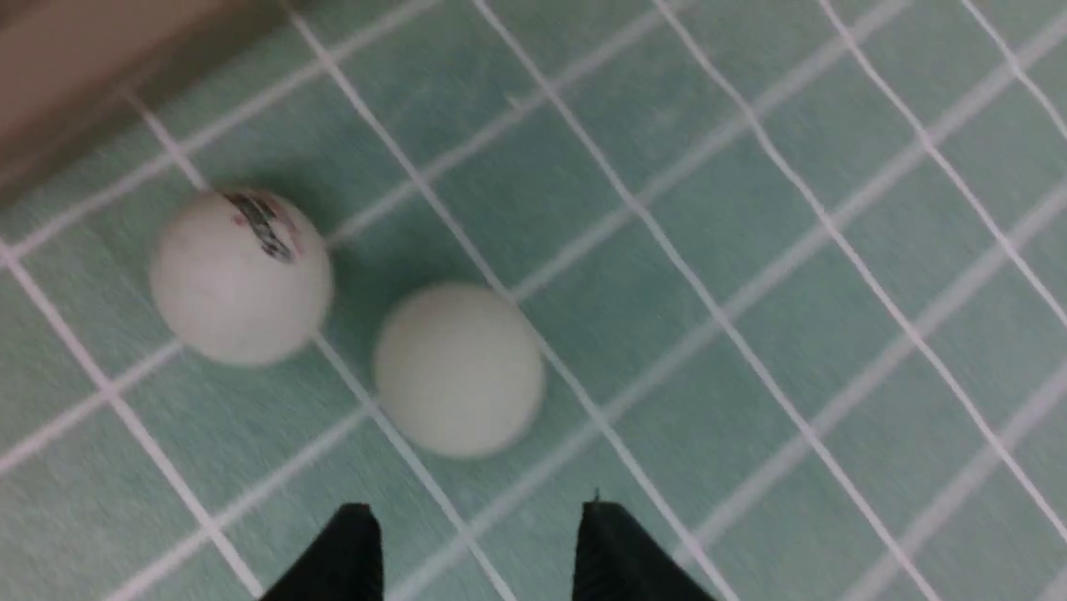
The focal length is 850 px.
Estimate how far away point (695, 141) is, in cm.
25.7
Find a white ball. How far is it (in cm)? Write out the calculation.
Position in the image: (457, 352)
Endpoints: (430, 287), (486, 454)
Size in pixels = sqrt((486 - 430)**2 + (454 - 287)**2) = 176 px
True size ~ 4.2 cm
Depth = focal length * true size / size in pixels = 850 * 4.2 / 176 = 20.3 cm
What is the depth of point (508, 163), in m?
0.240
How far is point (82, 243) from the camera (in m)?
0.207
